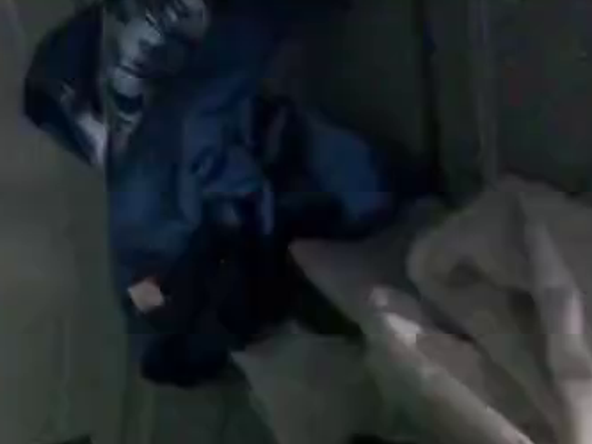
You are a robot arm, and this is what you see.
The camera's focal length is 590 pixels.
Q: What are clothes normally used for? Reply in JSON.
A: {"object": "clothes", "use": "wearing on the body"}
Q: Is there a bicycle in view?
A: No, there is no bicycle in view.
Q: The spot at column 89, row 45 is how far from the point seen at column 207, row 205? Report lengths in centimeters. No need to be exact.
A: Approx. 9cm
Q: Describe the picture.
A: A dim, blurry view shows crumpled dark blue fabric beside a heap of pale, greyish-beige cloth.
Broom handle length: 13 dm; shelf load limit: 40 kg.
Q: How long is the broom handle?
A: 13 dm
